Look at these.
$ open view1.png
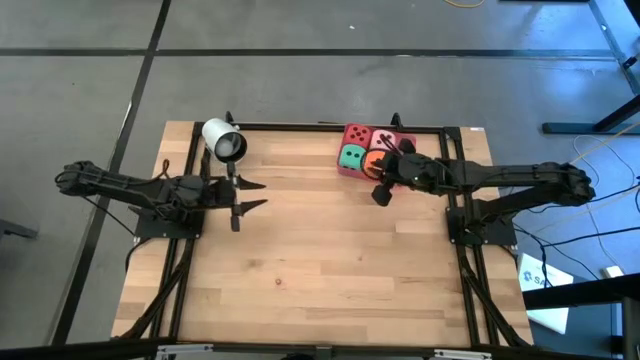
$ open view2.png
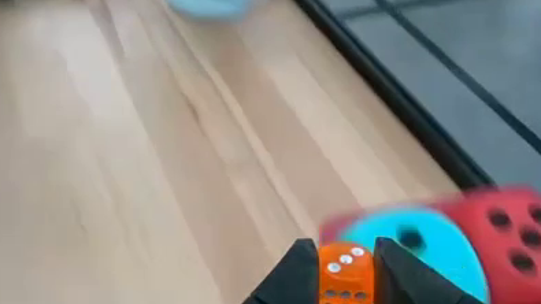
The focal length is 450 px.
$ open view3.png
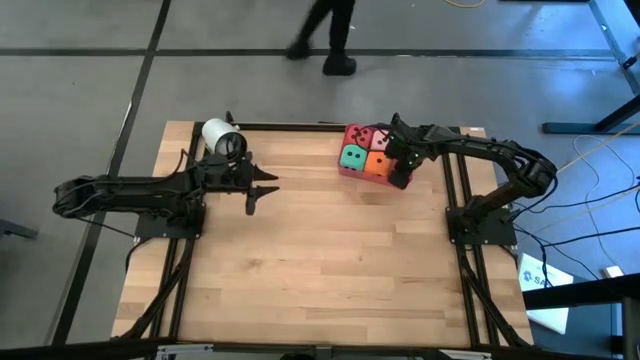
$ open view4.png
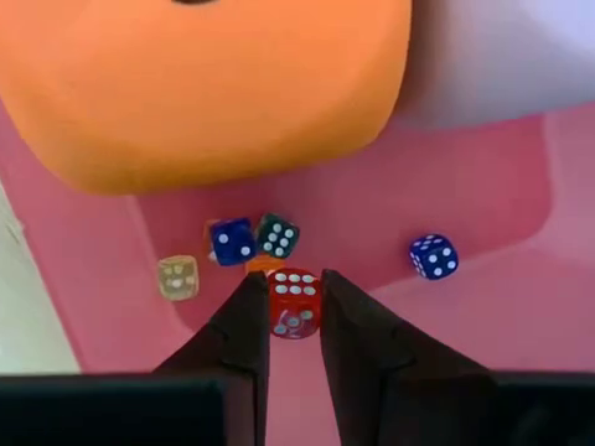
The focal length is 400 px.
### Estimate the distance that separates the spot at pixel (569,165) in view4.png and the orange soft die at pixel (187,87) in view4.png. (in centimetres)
17.4 centimetres

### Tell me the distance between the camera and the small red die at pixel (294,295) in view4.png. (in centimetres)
10.0 centimetres

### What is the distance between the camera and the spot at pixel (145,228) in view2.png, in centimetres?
35.0 centimetres

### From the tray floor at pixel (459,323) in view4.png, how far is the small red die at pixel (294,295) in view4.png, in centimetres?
11.3 centimetres

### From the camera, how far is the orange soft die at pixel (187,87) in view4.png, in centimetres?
6.5 centimetres

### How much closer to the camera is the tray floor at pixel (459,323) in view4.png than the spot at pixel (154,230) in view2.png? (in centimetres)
16.5 centimetres

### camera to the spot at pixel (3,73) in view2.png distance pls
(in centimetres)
45.4 centimetres

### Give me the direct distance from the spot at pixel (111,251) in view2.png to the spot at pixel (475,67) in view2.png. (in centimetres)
194.3 centimetres

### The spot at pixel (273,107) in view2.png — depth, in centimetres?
45.5 centimetres

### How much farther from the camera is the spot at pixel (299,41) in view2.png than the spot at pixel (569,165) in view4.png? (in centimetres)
35.5 centimetres

